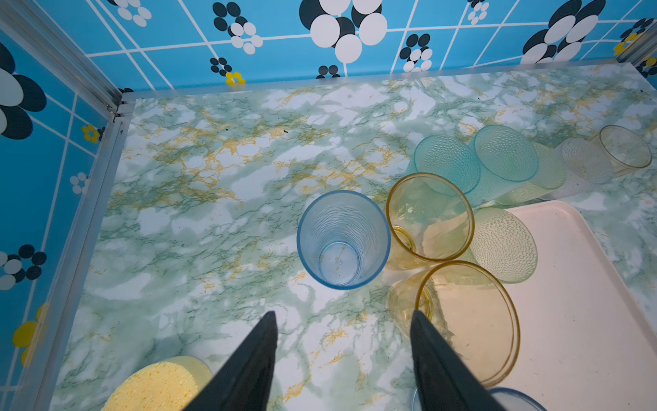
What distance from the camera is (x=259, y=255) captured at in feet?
1.07

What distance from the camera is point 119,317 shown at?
0.29 m

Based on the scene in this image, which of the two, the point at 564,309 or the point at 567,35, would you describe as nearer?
the point at 564,309

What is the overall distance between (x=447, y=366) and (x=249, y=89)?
504 mm

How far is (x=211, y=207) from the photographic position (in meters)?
0.35

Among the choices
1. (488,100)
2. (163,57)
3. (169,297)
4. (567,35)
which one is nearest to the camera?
(169,297)

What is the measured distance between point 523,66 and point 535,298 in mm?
503

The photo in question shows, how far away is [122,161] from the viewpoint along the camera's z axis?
37.3 centimetres

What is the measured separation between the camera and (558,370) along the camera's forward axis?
0.945ft

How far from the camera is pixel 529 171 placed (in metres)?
0.28

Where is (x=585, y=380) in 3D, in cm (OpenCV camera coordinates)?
(29.9, 22.1, 28.5)

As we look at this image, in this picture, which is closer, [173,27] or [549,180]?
[549,180]

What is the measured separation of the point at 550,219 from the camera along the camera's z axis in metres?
0.37

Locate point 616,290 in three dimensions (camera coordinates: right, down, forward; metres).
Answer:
(0.392, 0.136, 0.329)

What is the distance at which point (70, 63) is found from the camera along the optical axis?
37.2 centimetres

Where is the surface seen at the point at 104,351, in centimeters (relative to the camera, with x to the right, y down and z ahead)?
(-28.2, 17.8, 27.2)

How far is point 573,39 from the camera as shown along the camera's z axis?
1.747 feet

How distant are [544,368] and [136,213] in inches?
23.15

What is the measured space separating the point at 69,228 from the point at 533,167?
0.66 meters

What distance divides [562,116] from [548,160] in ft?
0.78

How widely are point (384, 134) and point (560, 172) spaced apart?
10.22 inches

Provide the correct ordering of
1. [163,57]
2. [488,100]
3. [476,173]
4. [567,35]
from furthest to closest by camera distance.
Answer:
[567,35]
[488,100]
[163,57]
[476,173]
